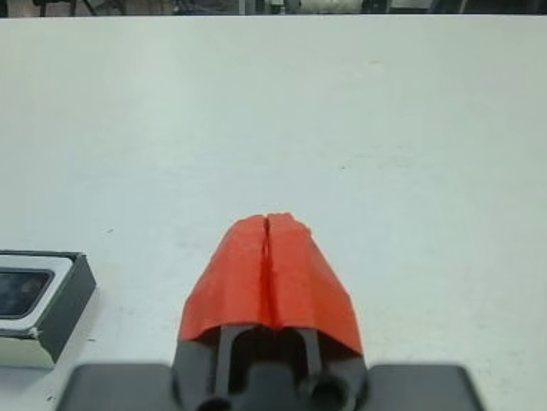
the surface at 468,39/the surface at 112,353 farther from lens - the surface at 468,39
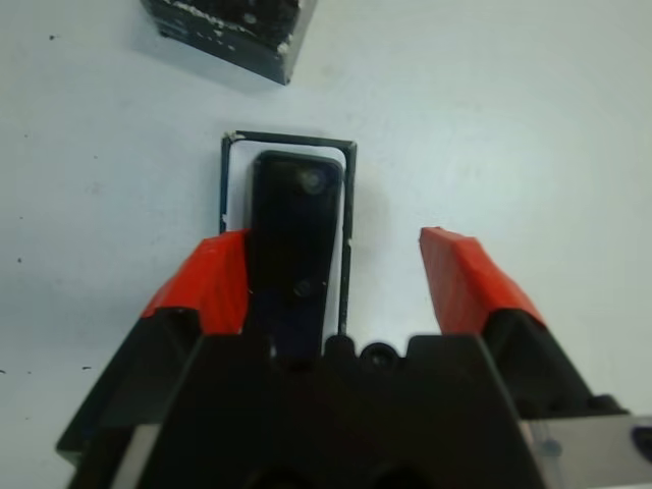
the surface at 229,170/the surface at 432,158 farther from lens - the surface at 432,158
